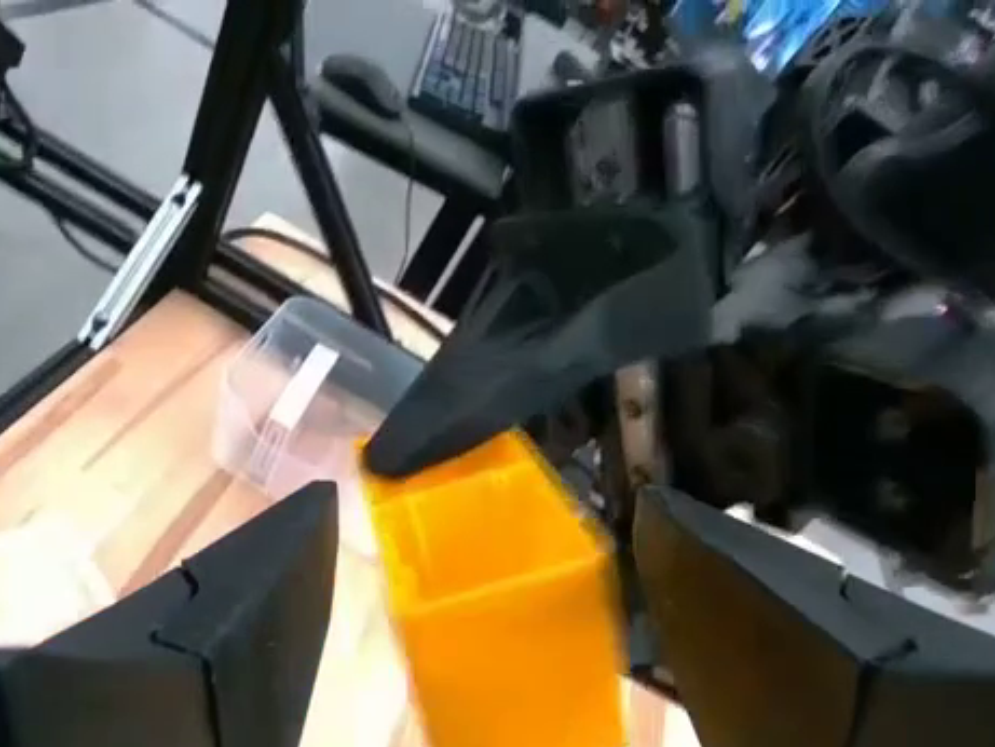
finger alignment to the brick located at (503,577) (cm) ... right: 0.1, down: 0.5
